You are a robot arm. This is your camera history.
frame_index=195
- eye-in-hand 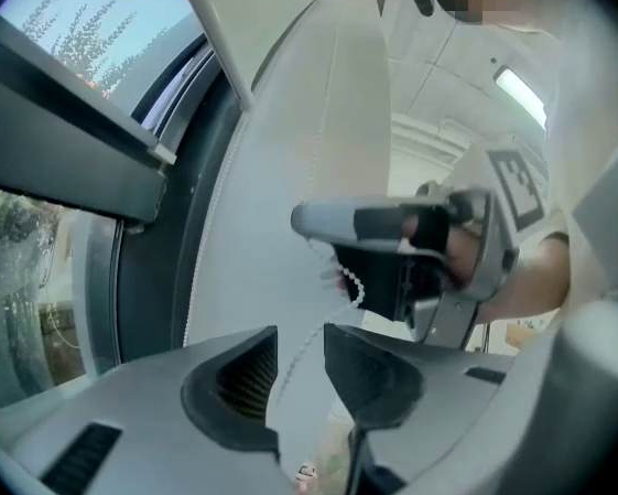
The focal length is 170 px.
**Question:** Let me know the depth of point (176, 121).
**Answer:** 5.3 in.

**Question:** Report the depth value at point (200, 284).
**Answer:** 7.7 in.

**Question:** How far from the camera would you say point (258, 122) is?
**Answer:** 8.1 in.

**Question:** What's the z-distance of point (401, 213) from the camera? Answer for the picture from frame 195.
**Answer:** 3.5 in.

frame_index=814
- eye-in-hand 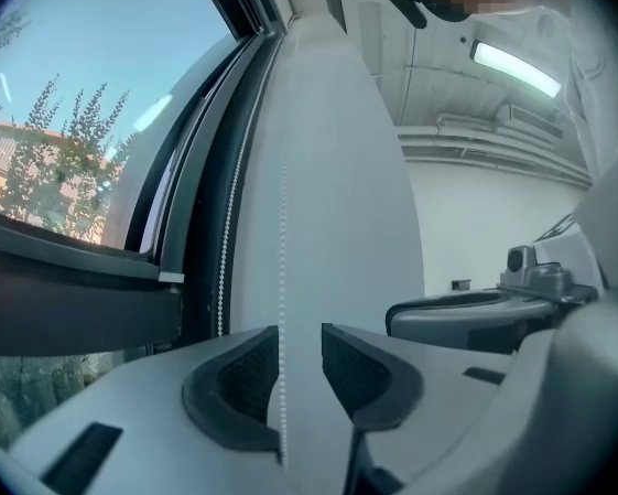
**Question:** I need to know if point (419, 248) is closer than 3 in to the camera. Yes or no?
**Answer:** No.

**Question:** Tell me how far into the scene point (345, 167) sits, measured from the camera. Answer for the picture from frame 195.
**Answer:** 7.7 in.

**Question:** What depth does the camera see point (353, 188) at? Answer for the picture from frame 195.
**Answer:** 7.7 in.

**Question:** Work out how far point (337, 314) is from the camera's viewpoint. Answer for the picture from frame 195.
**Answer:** 7.8 in.

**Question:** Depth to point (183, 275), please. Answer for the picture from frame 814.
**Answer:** 6.4 in.

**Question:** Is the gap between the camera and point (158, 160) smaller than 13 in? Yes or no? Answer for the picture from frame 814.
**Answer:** Yes.

